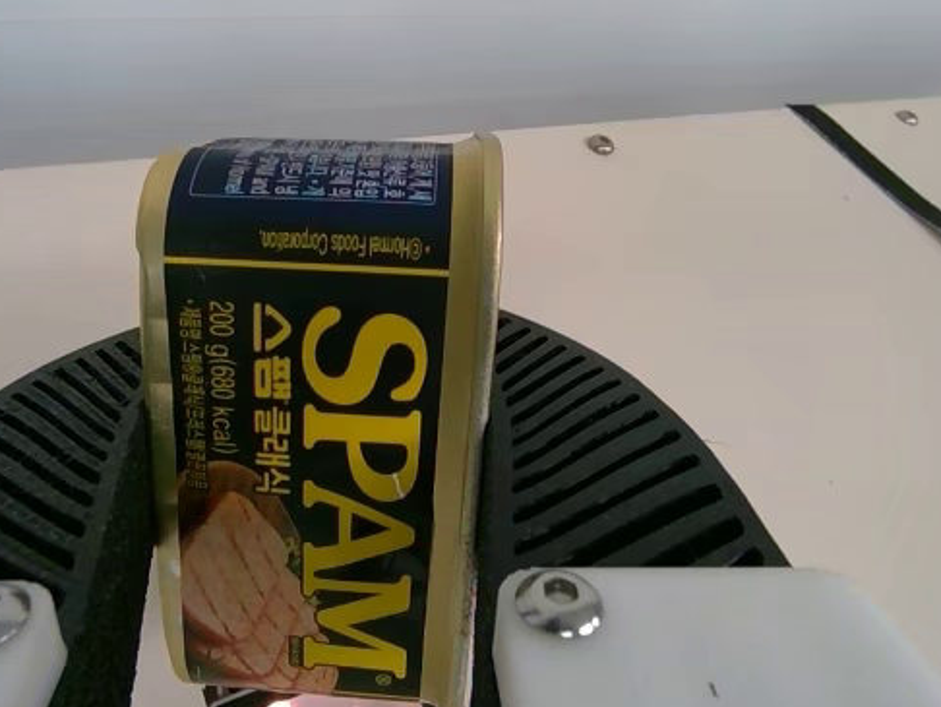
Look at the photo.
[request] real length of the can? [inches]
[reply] 3.2 inches
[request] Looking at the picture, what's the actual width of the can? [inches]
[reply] 1.8 inches
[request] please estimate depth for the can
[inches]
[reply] 3.8 inches
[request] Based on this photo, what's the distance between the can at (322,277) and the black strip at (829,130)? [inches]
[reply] 17.5 inches
